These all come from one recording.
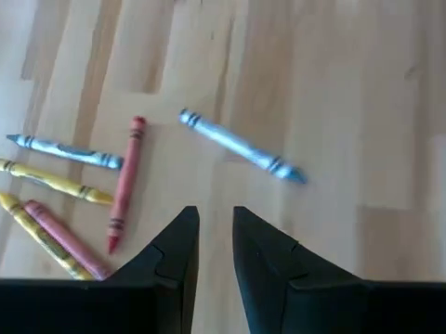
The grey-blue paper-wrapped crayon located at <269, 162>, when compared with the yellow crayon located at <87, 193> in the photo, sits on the right.
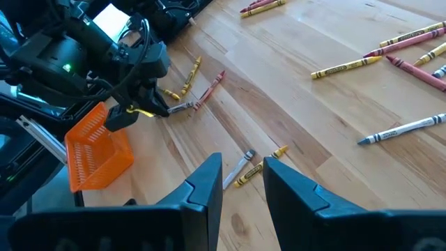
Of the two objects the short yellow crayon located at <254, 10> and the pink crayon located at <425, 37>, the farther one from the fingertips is the short yellow crayon.
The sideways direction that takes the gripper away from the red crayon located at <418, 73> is left.
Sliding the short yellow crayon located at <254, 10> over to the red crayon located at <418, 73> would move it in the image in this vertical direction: down.
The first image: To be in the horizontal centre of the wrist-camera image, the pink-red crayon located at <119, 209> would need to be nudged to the right.
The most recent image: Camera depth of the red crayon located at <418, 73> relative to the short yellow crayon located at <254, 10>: closer.
